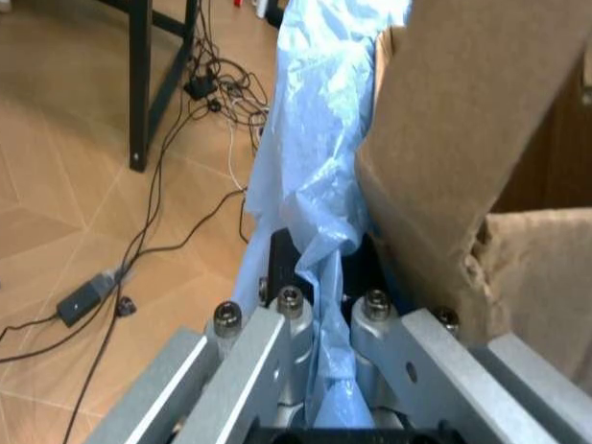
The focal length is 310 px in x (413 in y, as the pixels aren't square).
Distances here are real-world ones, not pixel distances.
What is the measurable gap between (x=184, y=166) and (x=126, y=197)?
25.9 centimetres

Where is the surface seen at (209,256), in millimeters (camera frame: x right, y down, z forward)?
(-312, 94, 1121)

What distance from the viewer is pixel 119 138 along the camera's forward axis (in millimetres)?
1254

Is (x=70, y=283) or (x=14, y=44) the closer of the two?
(x=70, y=283)

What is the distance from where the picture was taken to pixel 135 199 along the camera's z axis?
113.0 centimetres

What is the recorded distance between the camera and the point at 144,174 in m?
1.208

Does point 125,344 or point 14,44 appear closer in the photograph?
point 125,344

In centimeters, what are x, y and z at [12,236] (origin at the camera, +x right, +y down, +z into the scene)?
(-84.8, 3.2, 91.2)

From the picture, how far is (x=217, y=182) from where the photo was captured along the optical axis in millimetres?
1324

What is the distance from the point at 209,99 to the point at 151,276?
847 mm

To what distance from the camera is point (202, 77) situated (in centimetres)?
164.3

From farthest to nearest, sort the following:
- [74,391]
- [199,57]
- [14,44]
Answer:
[199,57], [14,44], [74,391]

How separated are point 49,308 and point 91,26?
123.8 cm

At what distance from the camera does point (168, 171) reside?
126.0cm

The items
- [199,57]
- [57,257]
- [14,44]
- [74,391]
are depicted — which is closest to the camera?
[74,391]

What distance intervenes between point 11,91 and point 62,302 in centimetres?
79.1

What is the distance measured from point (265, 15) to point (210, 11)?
17.21 inches

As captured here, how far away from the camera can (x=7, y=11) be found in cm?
139.0

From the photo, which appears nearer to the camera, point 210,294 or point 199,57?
point 210,294

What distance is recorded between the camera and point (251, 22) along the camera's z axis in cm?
228.5

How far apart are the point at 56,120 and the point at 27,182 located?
268 mm

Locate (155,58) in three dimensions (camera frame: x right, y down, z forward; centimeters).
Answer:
(-72.8, -64.0, 160.1)

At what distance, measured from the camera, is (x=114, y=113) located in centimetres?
131.5
